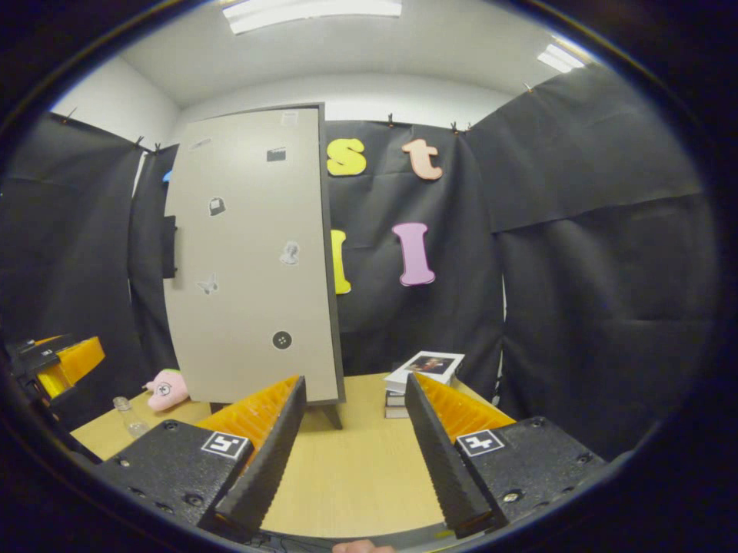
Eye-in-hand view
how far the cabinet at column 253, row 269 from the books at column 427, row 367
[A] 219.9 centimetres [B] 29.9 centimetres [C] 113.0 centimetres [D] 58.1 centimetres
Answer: D
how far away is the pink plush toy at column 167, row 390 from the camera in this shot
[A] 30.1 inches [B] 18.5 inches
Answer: B
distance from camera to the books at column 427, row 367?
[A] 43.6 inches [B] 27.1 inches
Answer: B
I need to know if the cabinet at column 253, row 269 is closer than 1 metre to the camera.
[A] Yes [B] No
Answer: A
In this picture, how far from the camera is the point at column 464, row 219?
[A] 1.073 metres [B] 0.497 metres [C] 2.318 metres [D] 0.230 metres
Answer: A
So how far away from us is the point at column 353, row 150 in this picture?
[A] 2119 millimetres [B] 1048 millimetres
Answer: B
